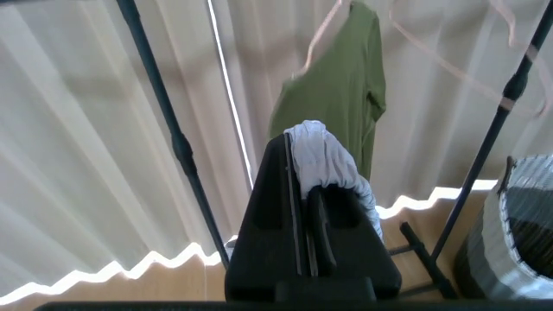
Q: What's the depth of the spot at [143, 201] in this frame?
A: That's 968 mm.
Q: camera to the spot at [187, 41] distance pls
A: Approximately 646 mm.
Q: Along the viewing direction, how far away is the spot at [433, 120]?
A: About 944 mm from the camera.
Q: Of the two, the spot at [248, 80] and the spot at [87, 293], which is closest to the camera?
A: The spot at [248, 80] is nearer the lens.
